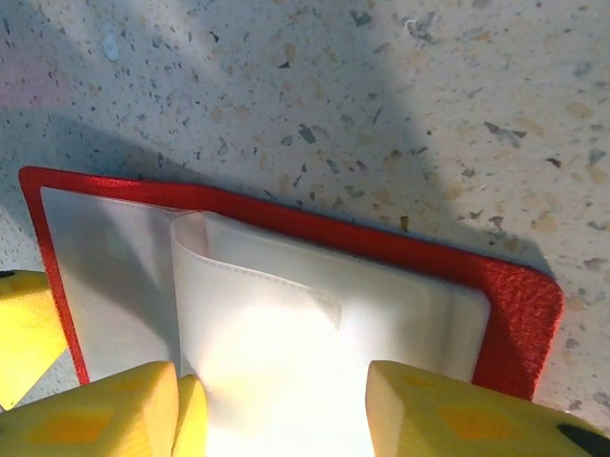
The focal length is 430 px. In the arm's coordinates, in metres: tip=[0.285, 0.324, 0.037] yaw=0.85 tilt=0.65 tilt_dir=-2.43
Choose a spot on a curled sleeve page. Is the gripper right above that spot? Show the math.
Curled sleeve page: at (275, 319)
Going straight down, the gripper lands at: (311, 345)
Offset right in the picture ≈ -0.010 m
Offset up in the picture ≈ 0.004 m
Picture right, in the arm's axes = (cos(yaw), sin(yaw)) = (cos(0.85), sin(0.85)) = (0.660, 0.751)
Picture up, in the arm's axes = (-sin(yaw), cos(yaw)) = (-0.751, 0.660)
Move = offset right × picture right + offset up × picture up = -0.010 × (0.660, 0.751) + 0.004 × (-0.751, 0.660) = (-0.010, -0.005) m
Target = tip + move = (0.285, 0.324) + (-0.010, -0.005) = (0.275, 0.319) m
Length of the move = √((-0.010)² + (-0.005)²) = 0.011 m
Lined up (within 0.02 m)? 0.011 < 0.02, so yes
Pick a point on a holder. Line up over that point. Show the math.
Holder: at (520, 308)
Going straight down, the gripper lands at: (311, 345)
Offset right in the picture ≈ 0.041 m
Offset up in the picture ≈ 0.021 m
Picture right, in the arm's axes = (cos(yaw), sin(yaw)) = (cos(0.85), sin(0.85)) = (0.660, 0.751)
Picture up, in the arm's axes = (-sin(yaw), cos(yaw)) = (-0.751, 0.660)
Move = offset right × picture right + offset up × picture up = 0.041 × (0.660, 0.751) + 0.021 × (-0.751, 0.660) = (0.011, 0.045) m
Target = tip + move = (0.285, 0.324) + (0.011, 0.045) = (0.296, 0.369) m
Length of the move = √(0.011² + 0.045²) = 0.046 m
Lined up already (within 0.02 m)? 0.046 ≥ 0.02, so no
